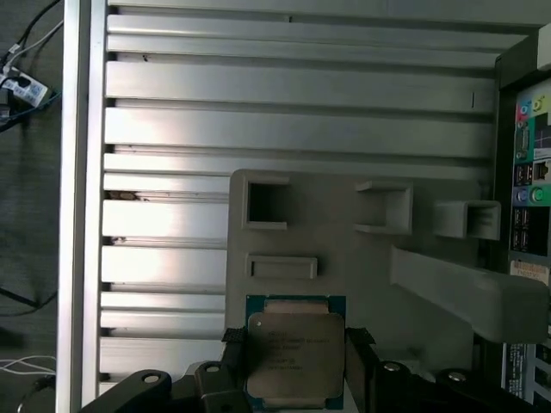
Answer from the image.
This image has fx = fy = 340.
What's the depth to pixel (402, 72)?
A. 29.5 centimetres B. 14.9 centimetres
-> A.
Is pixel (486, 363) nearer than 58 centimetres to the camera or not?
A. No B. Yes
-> B.
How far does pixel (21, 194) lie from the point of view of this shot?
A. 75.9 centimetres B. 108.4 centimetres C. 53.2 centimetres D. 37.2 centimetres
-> B.
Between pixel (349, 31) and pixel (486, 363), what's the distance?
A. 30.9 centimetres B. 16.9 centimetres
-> A.
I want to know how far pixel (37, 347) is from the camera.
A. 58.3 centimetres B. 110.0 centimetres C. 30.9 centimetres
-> B.
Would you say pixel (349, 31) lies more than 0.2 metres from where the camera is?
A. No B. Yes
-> B.
